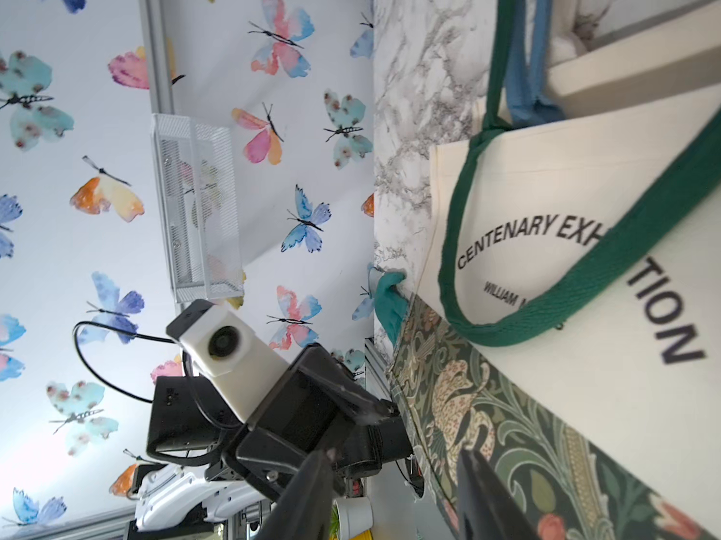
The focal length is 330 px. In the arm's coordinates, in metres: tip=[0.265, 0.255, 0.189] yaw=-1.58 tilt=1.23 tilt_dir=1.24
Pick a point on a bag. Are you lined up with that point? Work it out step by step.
Bag: at (694, 371)
Spot straight below the gripper: (629, 411)
Error right in the image ≈ 0.018 m
Error up in the image ≈ 0.022 m
Image right, in the arm's axes = (cos(yaw), sin(yaw)) = (cos(-1.58), sin(-1.58)) = (-0.009, -1.000)
Image up, in the arm's axes = (-sin(yaw), cos(yaw)) = (1.000, -0.009)
Move = error right × image right + error up × image up = 0.018 × (-0.009, -1.000) + 0.022 × (1.000, -0.009) = (0.022, -0.018) m
Goal = tip + move = (0.265, 0.255) + (0.022, -0.018) = (0.287, 0.237) m
Distance to move = √(0.022² + (-0.018)²) = 0.028 m
Lined up (within 0.02 m)? 0.028 ≥ 0.02, so no
